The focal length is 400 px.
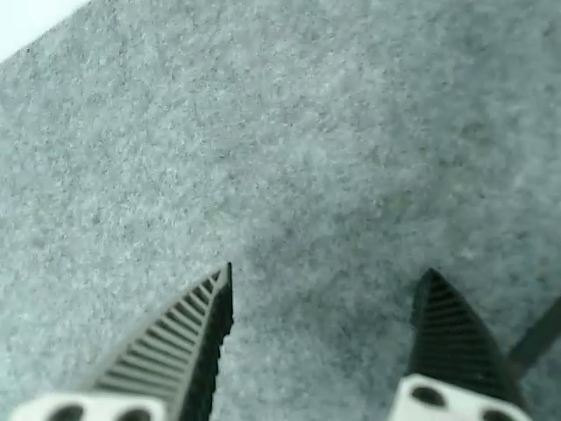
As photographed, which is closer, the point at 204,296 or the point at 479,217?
the point at 204,296

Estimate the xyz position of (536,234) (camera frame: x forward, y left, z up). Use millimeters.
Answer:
(126, -83, -9)

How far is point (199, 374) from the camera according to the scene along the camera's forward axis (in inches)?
3.48

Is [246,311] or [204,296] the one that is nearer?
[204,296]

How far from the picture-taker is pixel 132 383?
8.0cm

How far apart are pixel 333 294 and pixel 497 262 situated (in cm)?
5.4

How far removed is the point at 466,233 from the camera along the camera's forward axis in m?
0.132

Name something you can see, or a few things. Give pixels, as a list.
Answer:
- black cord (536,337)

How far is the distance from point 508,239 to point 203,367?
102 mm

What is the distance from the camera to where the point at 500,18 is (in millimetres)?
138

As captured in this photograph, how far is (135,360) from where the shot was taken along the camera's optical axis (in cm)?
8.6

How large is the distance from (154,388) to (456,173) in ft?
0.370

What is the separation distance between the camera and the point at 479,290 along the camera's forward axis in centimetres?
12.8

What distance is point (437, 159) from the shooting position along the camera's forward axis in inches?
5.43

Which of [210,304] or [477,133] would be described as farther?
[477,133]

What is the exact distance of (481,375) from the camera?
7.5 centimetres

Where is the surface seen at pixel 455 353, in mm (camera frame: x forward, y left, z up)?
(82, -37, -30)
